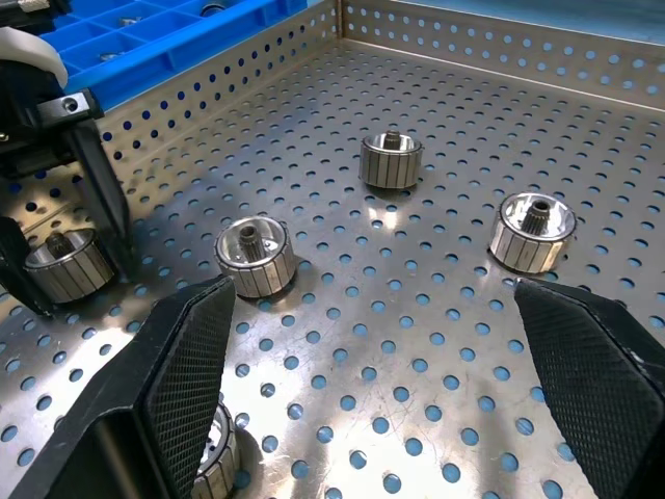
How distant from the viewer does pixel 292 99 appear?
33.1cm

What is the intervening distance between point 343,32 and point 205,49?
16.6cm

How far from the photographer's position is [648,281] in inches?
7.50

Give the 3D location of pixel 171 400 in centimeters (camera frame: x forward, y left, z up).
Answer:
(6.5, 2.5, -2.4)

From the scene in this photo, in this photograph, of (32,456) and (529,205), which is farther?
(529,205)

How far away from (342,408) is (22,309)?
169mm

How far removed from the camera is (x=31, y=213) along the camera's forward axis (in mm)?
239

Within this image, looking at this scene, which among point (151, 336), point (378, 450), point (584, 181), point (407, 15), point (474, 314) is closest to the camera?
point (151, 336)

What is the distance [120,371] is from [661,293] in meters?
0.22

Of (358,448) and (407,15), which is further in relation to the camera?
(407,15)

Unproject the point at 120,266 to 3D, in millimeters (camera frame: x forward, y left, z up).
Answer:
(207, 106, -7)

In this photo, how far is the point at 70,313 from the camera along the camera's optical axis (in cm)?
20.1

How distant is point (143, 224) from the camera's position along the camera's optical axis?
0.797 ft

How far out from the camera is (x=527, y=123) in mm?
286

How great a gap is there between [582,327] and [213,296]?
73 millimetres

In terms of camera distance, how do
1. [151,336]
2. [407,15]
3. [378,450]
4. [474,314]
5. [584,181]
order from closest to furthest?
[151,336] < [378,450] < [474,314] < [584,181] < [407,15]

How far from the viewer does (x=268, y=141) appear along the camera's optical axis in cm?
29.2

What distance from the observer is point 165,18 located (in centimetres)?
37.0

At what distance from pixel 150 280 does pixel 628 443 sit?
0.21m

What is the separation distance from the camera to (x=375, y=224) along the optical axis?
0.23 meters

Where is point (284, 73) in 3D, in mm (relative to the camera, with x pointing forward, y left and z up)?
(364, 40, 162)

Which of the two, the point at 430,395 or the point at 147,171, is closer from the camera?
the point at 430,395

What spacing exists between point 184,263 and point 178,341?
0.16 metres
